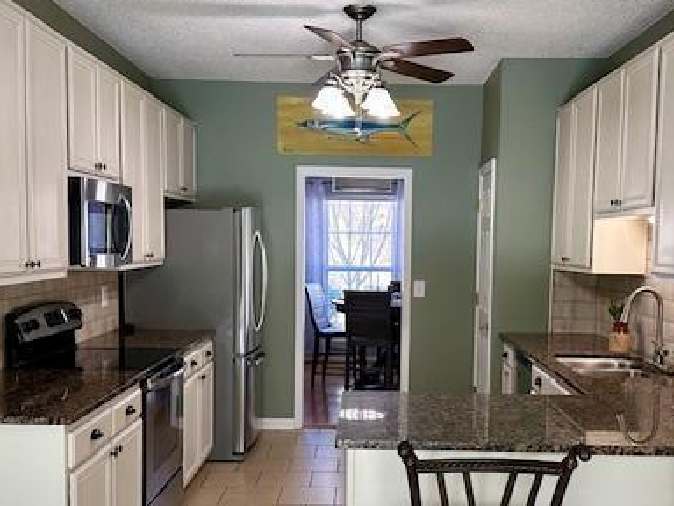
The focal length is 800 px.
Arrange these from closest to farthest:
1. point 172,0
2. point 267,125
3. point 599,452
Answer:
1. point 599,452
2. point 172,0
3. point 267,125

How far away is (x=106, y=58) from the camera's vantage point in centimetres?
490

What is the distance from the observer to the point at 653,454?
2.28 m

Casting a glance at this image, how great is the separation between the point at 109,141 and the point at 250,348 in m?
1.83

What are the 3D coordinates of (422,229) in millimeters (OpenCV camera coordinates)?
(635, -172, 5952)

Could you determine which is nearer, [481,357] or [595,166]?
[595,166]

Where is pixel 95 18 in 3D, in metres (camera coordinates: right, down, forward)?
(-1.26, -1.22, 4.34)

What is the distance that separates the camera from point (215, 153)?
5.97 metres

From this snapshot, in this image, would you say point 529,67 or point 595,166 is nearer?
point 595,166

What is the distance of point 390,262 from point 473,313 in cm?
394

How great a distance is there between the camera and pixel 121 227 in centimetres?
400

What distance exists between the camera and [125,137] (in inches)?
167

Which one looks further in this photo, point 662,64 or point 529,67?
point 529,67

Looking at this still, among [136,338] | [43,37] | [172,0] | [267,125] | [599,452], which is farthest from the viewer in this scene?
[267,125]

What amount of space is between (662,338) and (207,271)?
2772 millimetres

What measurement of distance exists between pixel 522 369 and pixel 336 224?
566cm

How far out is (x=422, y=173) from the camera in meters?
5.96

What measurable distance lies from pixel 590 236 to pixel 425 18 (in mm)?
1411

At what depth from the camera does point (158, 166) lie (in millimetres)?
4900

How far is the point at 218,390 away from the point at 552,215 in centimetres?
240

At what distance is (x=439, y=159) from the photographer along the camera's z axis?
5.94m

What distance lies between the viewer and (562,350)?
4219mm

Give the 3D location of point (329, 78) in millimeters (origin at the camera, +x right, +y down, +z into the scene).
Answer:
(-34, -797, 3741)
